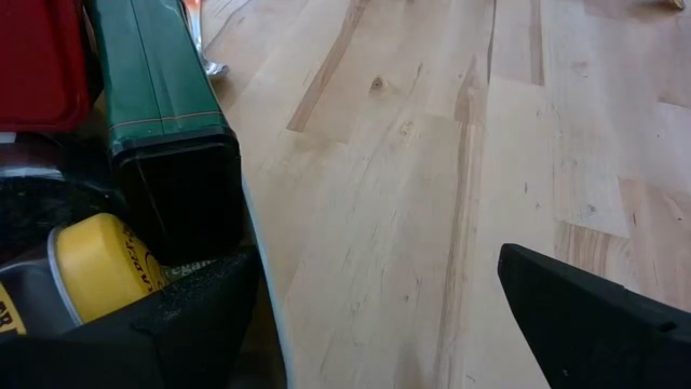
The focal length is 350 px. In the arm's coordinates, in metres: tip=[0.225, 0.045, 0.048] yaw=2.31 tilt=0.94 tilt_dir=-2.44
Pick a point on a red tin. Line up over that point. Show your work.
Red tin: at (39, 54)
Going straight down, the gripper lands at: (361, 321)
Error right in the picture ≈ -0.091 m
Error up in the picture ≈ 0.033 m
Picture right, in the arm's axes = (cos(yaw), sin(yaw)) = (cos(2.31), sin(2.31)) = (-0.674, 0.739)
Picture up, in the arm's axes = (-sin(yaw), cos(yaw)) = (-0.739, -0.674)
Move = error right × picture right + error up × picture up = -0.091 × (-0.674, 0.739) + 0.033 × (-0.739, -0.674) = (0.037, -0.089) m
Target = tip + move = (0.225, 0.045) + (0.037, -0.089) = (0.262, -0.044) m
Distance to move = √(0.037² + (-0.089)²) = 0.096 m
Already lined up (within 0.02 m)? 0.096 ≥ 0.02, so no
